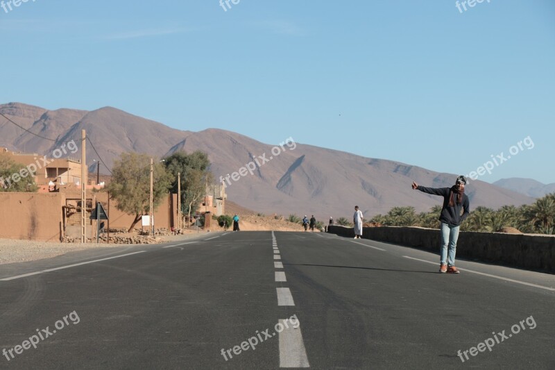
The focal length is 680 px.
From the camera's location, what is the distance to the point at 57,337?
262 inches

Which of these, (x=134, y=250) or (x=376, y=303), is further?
(x=134, y=250)

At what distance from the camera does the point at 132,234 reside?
5925 cm

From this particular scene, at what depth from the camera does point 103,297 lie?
9562mm

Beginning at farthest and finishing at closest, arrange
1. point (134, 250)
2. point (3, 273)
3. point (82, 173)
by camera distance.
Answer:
1. point (82, 173)
2. point (134, 250)
3. point (3, 273)

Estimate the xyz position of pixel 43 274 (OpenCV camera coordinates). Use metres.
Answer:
(-4.51, 1.73, 13.16)

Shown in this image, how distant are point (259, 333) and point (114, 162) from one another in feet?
205

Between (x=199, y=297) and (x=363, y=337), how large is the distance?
11.5ft

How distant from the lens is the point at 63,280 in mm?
11922

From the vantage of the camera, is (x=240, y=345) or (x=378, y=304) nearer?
(x=240, y=345)

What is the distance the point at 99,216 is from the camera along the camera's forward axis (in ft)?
111

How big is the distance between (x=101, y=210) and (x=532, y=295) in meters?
26.9

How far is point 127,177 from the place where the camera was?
6631cm

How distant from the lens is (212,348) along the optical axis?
6.10m

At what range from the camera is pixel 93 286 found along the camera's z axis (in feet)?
36.1

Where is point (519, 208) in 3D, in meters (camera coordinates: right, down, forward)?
(19.69, 1.92, 55.44)

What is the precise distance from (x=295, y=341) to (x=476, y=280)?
7.37 meters

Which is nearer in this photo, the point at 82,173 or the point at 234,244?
the point at 234,244

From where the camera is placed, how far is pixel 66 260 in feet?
59.3

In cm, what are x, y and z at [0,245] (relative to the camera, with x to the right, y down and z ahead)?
(-1253, 273, 3086)

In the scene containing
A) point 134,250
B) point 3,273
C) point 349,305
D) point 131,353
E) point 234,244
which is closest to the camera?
point 131,353

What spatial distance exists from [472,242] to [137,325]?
16.2m

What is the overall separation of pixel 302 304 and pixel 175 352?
123 inches
